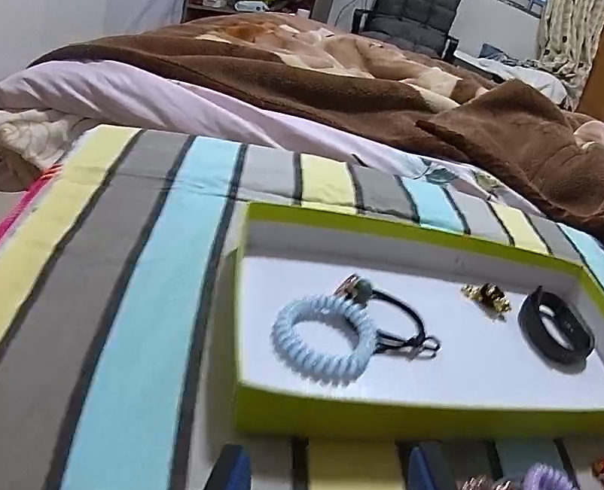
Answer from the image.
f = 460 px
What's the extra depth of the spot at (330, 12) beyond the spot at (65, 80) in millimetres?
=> about 1932 mm
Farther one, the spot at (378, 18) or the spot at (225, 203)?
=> the spot at (378, 18)
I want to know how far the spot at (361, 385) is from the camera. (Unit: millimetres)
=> about 228 mm
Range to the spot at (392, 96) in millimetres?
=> about 827 mm
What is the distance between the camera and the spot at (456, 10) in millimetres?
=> about 2332 mm
